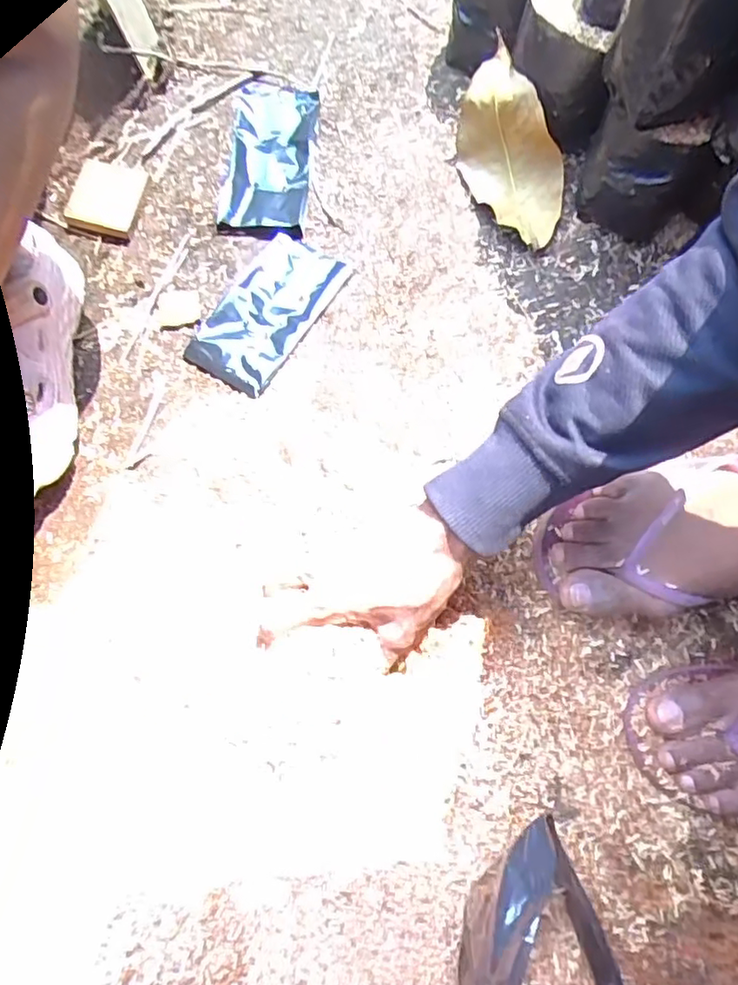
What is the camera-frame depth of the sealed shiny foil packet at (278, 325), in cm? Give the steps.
Edge pixels: (313, 249), (214, 378)
True size parallel to the image plane ≈ 14.0 cm
Apparent size = √((313 − 214)² + (378 − 249)²) = 163 px
Focal length ≈ 610 px
Depth = focal length × true size / apparent size = 610 × 14.0 / 163 = 52.4 cm
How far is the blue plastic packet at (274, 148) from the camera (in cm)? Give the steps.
Edge pixels: (275, 85), (253, 231)
True size parallel to the image plane ≈ 13.6 cm
Apparent size = √((275 − 253)² + (231 − 85)²) = 148 px
Depth = focal length × true size / apparent size = 610 × 13.6 / 148 = 56.1 cm
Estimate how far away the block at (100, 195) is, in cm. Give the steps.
Edge pixels: (116, 161), (95, 235)
True size parallel to the image plane ≈ 6.8 cm
Apparent size = √((116 − 95)² + (235 − 161)²) = 77 px
Depth = focal length × true size / apparent size = 610 × 6.8 / 77 = 53.9 cm
